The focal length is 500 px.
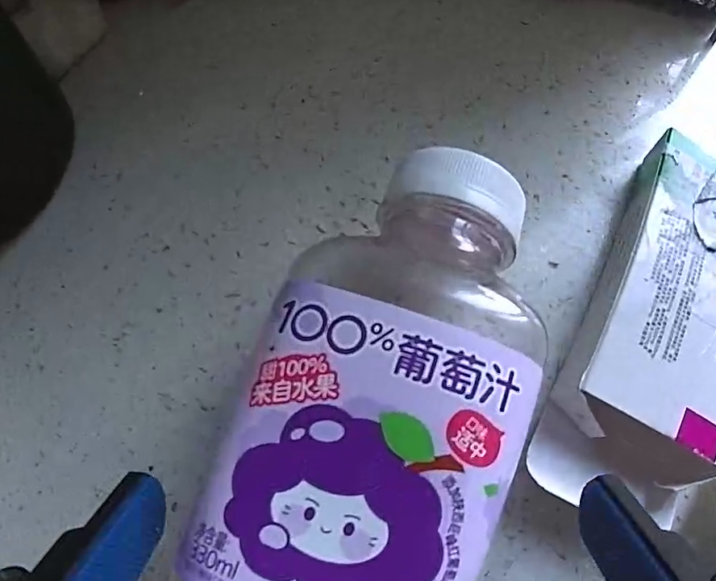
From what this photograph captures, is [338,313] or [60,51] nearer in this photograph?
[338,313]

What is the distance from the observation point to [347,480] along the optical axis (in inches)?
3.43

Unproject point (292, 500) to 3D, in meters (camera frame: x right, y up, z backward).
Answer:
(-0.013, -0.040, -0.087)

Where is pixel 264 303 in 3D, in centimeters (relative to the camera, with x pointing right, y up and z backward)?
(-2.8, -0.4, -14.4)

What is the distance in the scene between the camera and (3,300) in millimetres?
148

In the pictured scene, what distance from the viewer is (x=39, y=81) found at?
0.122 metres

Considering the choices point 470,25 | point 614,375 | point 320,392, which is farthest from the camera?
point 470,25

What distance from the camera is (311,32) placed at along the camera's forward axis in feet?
0.600

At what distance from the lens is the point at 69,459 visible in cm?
12.9

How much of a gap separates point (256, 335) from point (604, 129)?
0.145 metres

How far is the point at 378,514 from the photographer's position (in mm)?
84

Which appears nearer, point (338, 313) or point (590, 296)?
point (338, 313)

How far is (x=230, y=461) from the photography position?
94 millimetres

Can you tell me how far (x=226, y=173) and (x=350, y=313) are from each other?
0.285ft

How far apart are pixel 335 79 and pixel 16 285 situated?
0.461 feet

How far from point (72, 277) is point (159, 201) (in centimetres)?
4.0

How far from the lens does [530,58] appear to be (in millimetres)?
176

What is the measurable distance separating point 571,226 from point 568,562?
0.342 ft

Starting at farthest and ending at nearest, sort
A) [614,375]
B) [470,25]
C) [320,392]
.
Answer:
1. [470,25]
2. [614,375]
3. [320,392]

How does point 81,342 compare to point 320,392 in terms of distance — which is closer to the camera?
point 320,392

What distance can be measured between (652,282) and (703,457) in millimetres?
51

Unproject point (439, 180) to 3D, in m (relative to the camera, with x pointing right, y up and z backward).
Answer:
(0.020, 0.027, -0.118)

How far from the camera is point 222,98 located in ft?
0.565
